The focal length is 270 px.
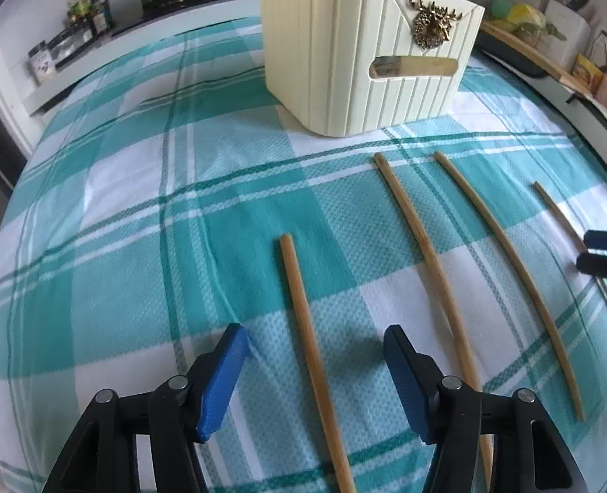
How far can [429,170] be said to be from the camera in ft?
0.570

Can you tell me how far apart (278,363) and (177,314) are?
57mm

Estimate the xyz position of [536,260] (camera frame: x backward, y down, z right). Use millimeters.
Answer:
(-138, 7, 164)

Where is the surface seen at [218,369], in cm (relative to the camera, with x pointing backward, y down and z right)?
(-8.3, 4.2, -3.0)

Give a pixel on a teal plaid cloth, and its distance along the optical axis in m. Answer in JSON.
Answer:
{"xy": [120, 242], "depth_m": 0.146}

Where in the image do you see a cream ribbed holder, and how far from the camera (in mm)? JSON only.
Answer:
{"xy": [360, 54], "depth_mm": 130}

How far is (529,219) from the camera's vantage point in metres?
0.155

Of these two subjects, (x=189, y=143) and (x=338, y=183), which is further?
(x=189, y=143)

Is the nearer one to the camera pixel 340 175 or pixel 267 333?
pixel 267 333

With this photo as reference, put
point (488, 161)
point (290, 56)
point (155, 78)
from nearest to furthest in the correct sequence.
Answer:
1. point (290, 56)
2. point (488, 161)
3. point (155, 78)

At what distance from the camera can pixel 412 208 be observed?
149mm

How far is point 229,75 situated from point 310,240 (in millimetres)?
234

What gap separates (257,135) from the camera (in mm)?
191

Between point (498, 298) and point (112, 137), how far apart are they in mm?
348

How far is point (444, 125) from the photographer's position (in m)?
0.207

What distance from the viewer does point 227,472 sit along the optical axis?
0.085m

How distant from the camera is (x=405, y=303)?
0.126m

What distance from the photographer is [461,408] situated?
5.7 centimetres

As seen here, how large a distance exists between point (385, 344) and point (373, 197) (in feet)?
0.290
